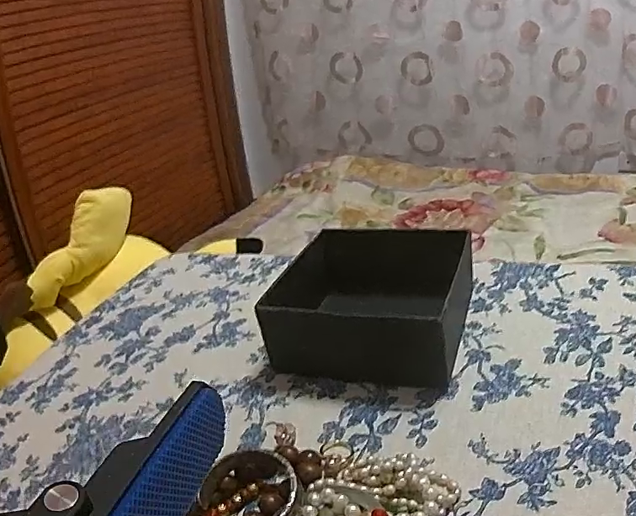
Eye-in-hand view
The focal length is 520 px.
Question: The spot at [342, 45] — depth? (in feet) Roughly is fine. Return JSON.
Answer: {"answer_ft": 7}

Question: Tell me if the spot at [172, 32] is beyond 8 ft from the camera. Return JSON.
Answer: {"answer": false}

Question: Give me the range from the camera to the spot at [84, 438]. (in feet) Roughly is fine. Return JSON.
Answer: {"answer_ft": 1}

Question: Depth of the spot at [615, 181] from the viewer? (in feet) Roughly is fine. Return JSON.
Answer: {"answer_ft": 4}

